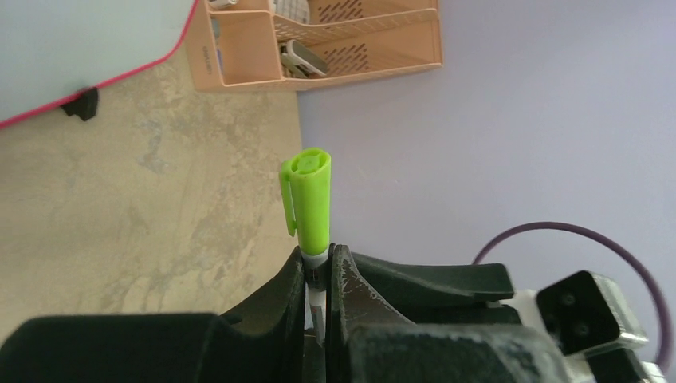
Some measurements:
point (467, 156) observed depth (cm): 63.4
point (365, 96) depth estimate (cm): 67.8
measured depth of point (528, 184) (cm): 60.7
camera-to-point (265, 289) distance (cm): 9.5
